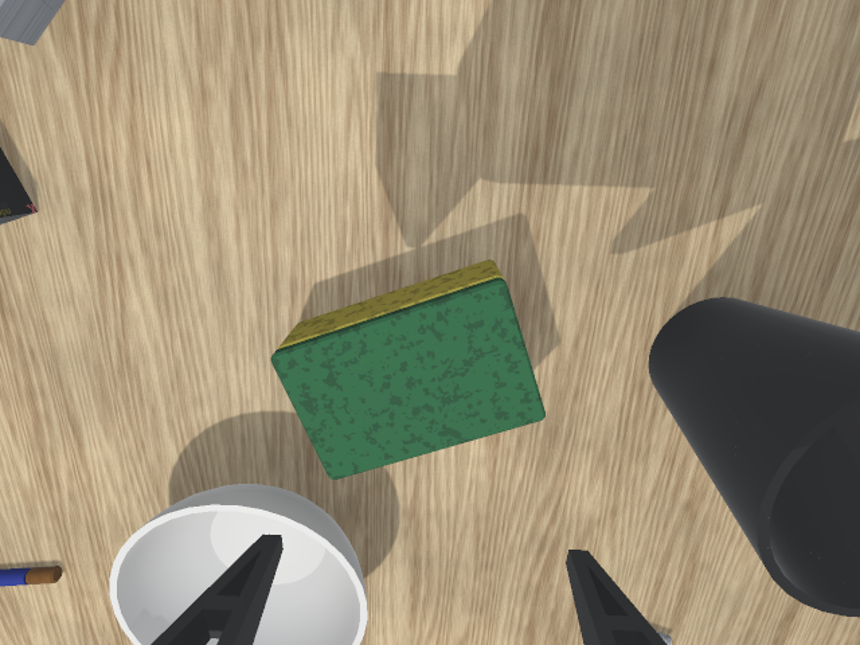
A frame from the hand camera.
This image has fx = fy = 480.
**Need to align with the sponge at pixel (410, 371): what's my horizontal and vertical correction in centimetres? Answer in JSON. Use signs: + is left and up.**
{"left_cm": 0.8, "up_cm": 0.8}

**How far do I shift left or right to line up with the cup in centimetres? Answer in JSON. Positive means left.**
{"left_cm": -8.9}

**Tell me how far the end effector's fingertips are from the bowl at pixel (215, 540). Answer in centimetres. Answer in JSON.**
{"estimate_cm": 17.4}

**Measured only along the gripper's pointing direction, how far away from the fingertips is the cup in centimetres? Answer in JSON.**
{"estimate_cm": 2.7}

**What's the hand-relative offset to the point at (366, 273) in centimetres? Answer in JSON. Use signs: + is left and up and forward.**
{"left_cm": 2.8, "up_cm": 3.2, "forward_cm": 10.6}

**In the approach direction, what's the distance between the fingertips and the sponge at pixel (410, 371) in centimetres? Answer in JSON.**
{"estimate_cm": 6.9}

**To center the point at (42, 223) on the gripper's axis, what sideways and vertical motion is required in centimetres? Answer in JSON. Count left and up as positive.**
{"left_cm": 15.6, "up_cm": 5.2}

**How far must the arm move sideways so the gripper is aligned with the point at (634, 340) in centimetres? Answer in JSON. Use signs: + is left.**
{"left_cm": -8.6}

